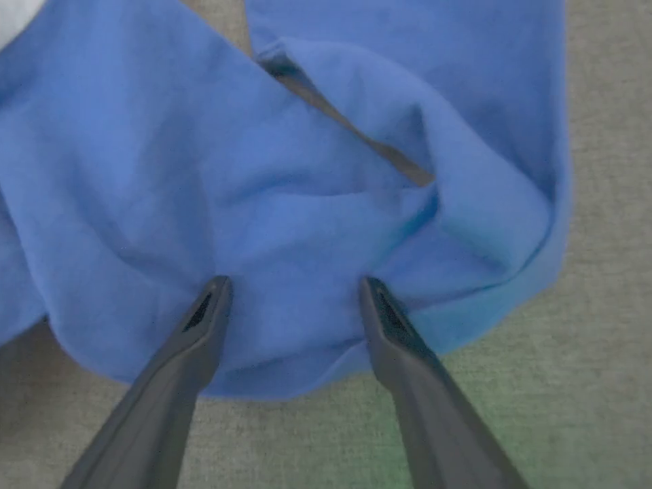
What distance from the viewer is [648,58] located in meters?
0.11

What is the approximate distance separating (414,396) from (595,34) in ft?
0.43

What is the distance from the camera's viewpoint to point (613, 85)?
10.9cm

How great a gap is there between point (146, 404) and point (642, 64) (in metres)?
0.17

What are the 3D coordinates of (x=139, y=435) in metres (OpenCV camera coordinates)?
(-0.034, 0.035, 0.058)

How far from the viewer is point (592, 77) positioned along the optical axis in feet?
0.36

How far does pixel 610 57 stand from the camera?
0.366 feet

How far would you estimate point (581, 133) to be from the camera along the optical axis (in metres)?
0.11

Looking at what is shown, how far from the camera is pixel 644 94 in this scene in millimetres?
107

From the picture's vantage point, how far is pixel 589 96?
0.11m

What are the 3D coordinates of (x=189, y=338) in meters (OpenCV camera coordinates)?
(-0.033, 0.023, 0.080)

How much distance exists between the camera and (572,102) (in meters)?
0.11

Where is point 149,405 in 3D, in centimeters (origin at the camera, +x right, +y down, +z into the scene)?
(-3.5, 3.2, 6.3)

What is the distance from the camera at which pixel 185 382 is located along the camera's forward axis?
72 mm
